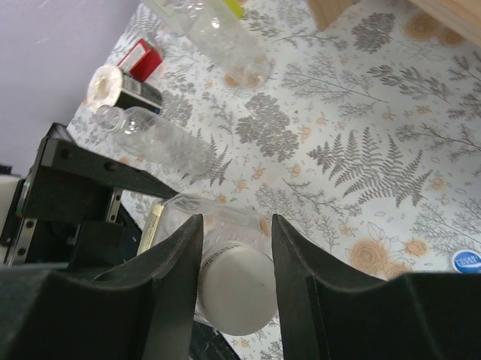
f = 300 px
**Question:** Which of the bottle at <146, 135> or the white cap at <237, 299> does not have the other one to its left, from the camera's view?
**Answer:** The bottle.

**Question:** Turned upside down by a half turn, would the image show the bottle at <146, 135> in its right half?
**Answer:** Yes.

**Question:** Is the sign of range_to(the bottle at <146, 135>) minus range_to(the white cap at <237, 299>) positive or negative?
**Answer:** Positive.

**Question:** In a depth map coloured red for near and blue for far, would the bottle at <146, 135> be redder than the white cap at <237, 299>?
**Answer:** No.

